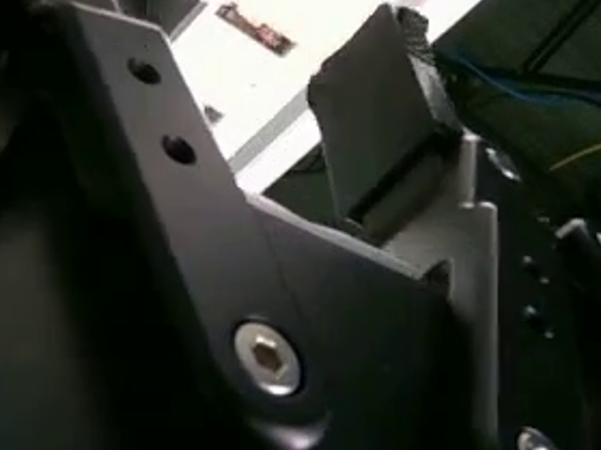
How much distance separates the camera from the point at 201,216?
7.9 centimetres

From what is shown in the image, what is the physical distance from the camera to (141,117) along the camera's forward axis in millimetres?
83

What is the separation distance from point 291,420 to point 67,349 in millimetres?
19

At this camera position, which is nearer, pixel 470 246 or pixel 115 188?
pixel 115 188

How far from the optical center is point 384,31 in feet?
0.507

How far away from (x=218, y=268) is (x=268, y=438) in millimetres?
16

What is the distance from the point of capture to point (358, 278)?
0.098 m

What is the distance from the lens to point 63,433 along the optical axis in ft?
0.213

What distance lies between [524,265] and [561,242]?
0.020m

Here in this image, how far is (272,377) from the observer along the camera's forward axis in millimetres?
72

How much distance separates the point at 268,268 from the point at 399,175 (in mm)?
57

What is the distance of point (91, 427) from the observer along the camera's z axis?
2.62 inches

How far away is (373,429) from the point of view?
8.4cm

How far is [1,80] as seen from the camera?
0.098 metres

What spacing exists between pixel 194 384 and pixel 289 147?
0.883ft

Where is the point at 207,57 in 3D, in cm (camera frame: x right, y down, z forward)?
(-3.3, -6.0, 30.1)

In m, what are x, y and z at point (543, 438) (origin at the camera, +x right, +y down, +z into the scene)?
(0.023, 0.020, 0.087)

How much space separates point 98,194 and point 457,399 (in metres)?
0.041

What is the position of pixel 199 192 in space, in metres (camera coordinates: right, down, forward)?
(-0.010, -0.003, 0.082)
